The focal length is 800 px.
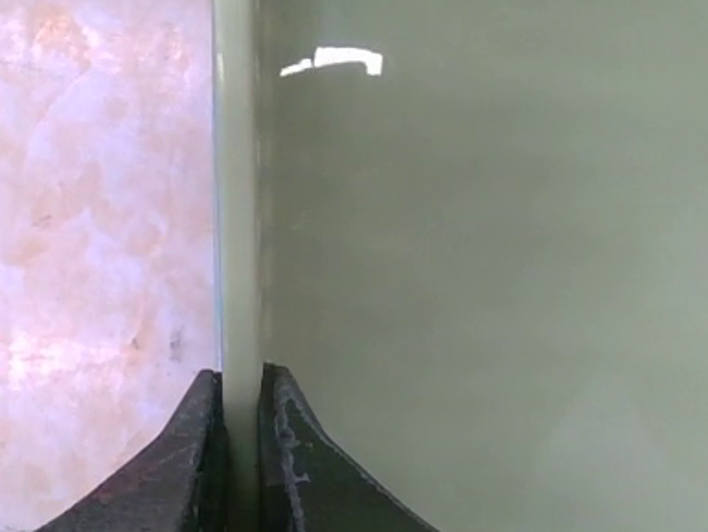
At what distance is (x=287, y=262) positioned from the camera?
0.724 feet

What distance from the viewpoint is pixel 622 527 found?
25.3 cm

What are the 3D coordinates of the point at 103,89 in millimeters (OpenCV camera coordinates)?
(-74, -52, 229)

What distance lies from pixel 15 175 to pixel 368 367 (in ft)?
0.393

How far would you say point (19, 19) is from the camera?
22.2 cm

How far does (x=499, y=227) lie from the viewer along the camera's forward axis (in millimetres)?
229

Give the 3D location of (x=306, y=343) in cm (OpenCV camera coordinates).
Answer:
(-1.4, 2.2, 22.4)

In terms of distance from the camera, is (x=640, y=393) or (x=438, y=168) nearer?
(x=438, y=168)

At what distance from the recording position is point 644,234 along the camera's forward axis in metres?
0.236

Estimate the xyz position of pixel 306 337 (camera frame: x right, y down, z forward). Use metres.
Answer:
(-0.014, 0.020, 0.224)

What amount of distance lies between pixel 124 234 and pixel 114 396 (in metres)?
0.052

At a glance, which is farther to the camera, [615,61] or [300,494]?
[615,61]

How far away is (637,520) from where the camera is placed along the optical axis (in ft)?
0.830

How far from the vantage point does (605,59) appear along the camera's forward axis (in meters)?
0.223

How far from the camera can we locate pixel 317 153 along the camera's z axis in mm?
216

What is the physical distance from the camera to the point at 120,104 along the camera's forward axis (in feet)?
0.756

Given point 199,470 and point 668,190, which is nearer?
point 199,470

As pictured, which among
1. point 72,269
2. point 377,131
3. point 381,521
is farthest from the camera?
point 72,269

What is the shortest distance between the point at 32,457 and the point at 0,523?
1.04 inches

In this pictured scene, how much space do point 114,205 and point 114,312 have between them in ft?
0.110

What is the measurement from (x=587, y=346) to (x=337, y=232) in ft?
0.269

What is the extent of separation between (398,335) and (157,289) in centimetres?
7.5

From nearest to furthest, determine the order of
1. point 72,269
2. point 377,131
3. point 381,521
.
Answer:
point 381,521
point 377,131
point 72,269
